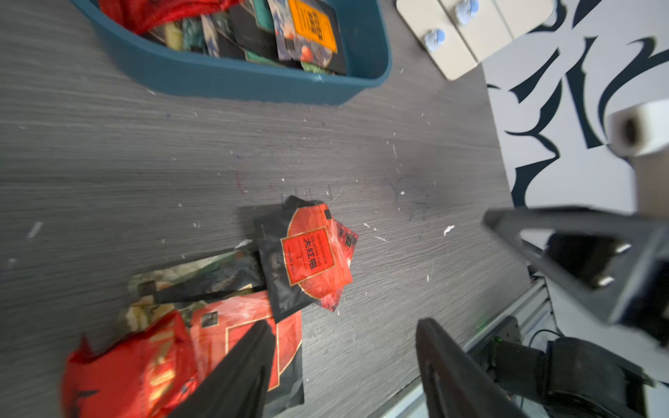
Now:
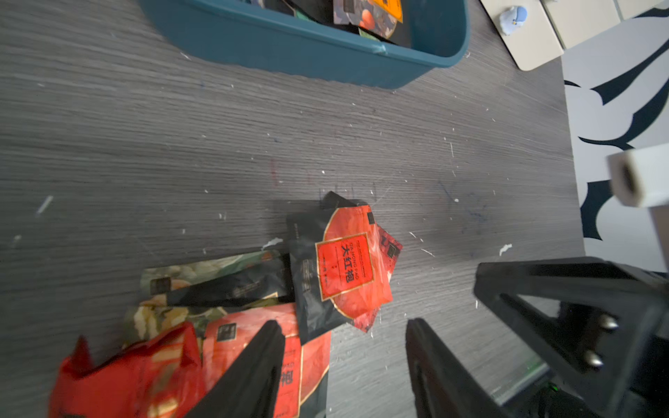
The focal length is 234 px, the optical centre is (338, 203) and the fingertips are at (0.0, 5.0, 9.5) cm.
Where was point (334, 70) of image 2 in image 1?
[283, 95]
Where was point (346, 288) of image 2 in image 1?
[311, 274]
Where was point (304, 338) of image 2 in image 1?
[277, 318]
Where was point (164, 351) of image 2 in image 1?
[159, 334]
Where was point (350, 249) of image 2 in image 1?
[311, 241]
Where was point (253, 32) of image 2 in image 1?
[210, 73]
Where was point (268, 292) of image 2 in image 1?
[243, 284]
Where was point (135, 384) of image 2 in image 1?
[137, 360]
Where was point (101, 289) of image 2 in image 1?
[93, 297]
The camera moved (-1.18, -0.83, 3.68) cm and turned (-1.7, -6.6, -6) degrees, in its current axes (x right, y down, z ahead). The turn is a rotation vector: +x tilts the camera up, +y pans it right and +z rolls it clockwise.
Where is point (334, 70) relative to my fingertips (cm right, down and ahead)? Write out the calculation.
Match in image 1: (283, 95)
Lens distortion: small, but non-square pixels can throw off triangulation
Estimated depth ~ 17.7 cm
Right of the camera ~ -0.3 cm
Down from the camera ~ -9.4 cm
Offset = (right, down, depth) - fingertips = (-0.3, -9.4, 17.7) - (0.0, 5.0, 9.5) = (-0.3, -14.4, 8.2) cm
Between the fingers? no
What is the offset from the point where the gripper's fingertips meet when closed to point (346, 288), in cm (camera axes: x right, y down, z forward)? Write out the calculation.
Match in image 1: (311, 274)
Lens distortion: small
With the camera's turn undone = (311, 274) rotated by (1.7, 6.6, 6) degrees = (331, 264)
Shift in y = 264 - 288 = -24 px
Pixels from centre = 264 - 203 = 61 px
Depth = (focal length * move down - pixels from centre * move ahead) / shift = (234 * (-0.83) - 61 * 3.68) / (-24) = (-194.22 - 224.48) / (-24) = -418.7 / (-24) = 17.4 cm
Right of the camera ~ 0.6 cm
Down from the camera ~ 5.9 cm
Offset = (right, down, depth) - fingertips = (0.6, 5.9, 17.4) - (0.0, 5.0, 9.5) = (0.6, 0.9, 7.9) cm
Between the fingers? no
